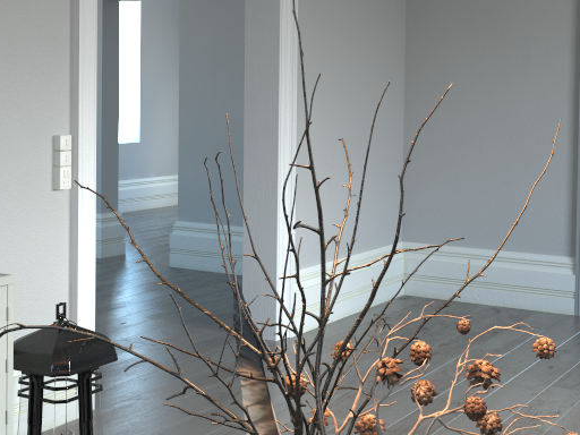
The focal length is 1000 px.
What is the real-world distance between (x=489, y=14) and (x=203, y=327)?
266 centimetres

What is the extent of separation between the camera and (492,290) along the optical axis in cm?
646

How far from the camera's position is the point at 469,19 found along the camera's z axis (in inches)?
252

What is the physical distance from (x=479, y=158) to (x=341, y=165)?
1.01 meters

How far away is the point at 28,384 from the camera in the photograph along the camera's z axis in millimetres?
3600

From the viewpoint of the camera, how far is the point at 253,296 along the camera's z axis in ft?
18.4

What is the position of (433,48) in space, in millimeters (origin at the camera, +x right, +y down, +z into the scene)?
(949, -1121, 6552)

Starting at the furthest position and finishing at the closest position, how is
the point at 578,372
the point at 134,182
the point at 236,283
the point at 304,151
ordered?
1. the point at 134,182
2. the point at 304,151
3. the point at 578,372
4. the point at 236,283

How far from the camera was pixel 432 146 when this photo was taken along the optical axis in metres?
6.63

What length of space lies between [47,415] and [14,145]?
1.03 metres

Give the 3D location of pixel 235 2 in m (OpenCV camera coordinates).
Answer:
(-0.41, -1.59, 7.38)

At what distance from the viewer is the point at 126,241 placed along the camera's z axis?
9.16 m

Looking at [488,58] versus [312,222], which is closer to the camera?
[312,222]

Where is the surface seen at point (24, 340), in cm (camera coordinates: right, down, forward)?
(-91, 42, 360)

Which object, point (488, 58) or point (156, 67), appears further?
point (156, 67)

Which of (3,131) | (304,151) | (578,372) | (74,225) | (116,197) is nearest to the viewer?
(3,131)

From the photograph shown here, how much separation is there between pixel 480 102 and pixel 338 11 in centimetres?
119

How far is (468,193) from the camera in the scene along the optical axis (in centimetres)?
652

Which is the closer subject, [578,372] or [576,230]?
[578,372]

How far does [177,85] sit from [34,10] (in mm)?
8104

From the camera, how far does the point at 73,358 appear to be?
11.5 ft

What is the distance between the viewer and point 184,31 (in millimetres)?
7651

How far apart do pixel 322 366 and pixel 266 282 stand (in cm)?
70
